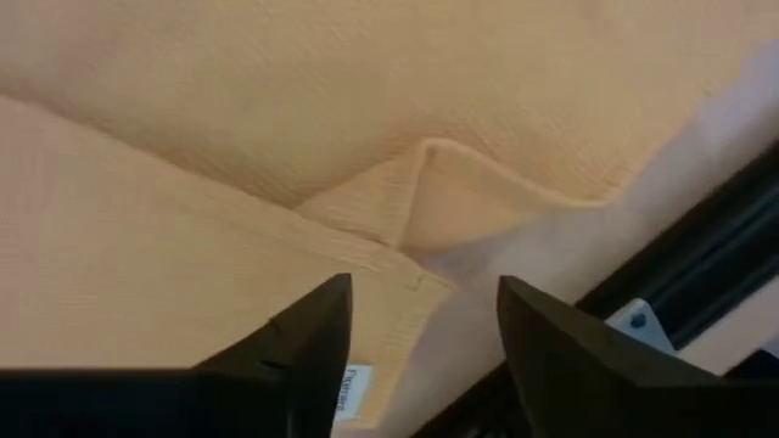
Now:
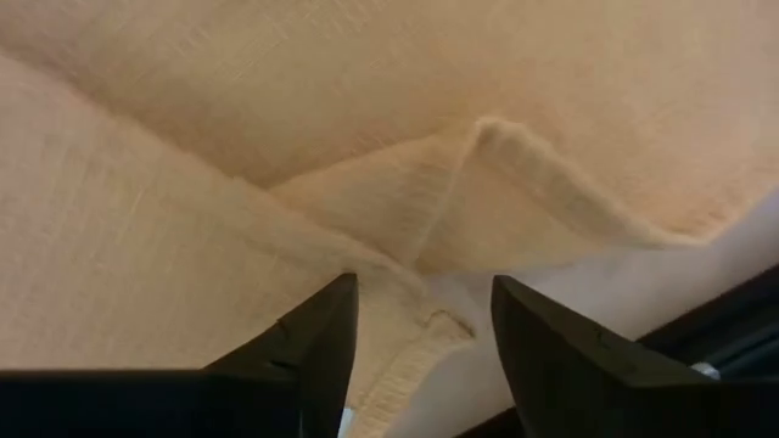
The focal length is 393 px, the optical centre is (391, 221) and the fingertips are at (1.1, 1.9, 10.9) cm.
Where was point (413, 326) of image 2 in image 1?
[406, 290]
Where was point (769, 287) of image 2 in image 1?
[678, 233]
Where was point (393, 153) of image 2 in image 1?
[375, 169]
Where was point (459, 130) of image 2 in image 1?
[413, 150]
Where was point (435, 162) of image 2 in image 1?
[405, 171]
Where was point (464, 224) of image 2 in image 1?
[429, 211]
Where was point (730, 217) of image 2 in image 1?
[622, 183]
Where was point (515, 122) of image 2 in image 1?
[448, 138]
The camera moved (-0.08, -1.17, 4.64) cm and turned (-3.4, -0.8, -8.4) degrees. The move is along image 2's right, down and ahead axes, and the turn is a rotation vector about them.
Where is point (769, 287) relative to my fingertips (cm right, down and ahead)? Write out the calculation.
Same point in image 1: (678, 233)
Lens distortion: small
With the camera's turn undone = (678, 233) rotated by (3.4, 0.8, 8.4) degrees = (682, 252)
Parallax in x = 682 - 769 = -87 px
Pixels from centre = 682 - 391 = 291 px
Depth = (focal length * move right - pixels from centre * move ahead) / parallax = (393 * (-0.08) - 291 * 4.64) / (-87) = (-31.44 - 1350.24) / (-87) = -1381.68 / (-87) = 15.9 cm
Right of the camera ~ 15.5 cm
Down from the camera ~ 2.7 cm
Offset = (right, down, depth) - fingertips = (15.5, 2.7, 15.9) - (1.1, 1.9, 10.9) = (14.4, 0.8, 5.0) cm
Would closing now pinch that exact spot? no
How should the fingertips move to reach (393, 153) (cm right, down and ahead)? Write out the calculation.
Same point in image 1: (375, 169)
Lens distortion: small
With the camera's turn undone = (375, 169) rotated by (3.4, 0.8, 8.4) degrees = (390, 144)
Parallax in y = 144 - 153 = -9 px, too small to triangulate
Depth by eye ~ 11.0 cm
Right of the camera = (x - centre x) * depth / focal length = (393 - 391) * 11.0 / 393 = 0.1 cm
Down from the camera = (y - centre y) * depth / focal length = (153 - 221) * 11.0 / 393 = -1.9 cm
Offset = (right, down, depth) - fingertips = (0.1, -1.9, 11.0) - (1.1, 1.9, 10.9) = (-1.0, -3.8, 0.1) cm
Would closing now pinch that exact spot? no
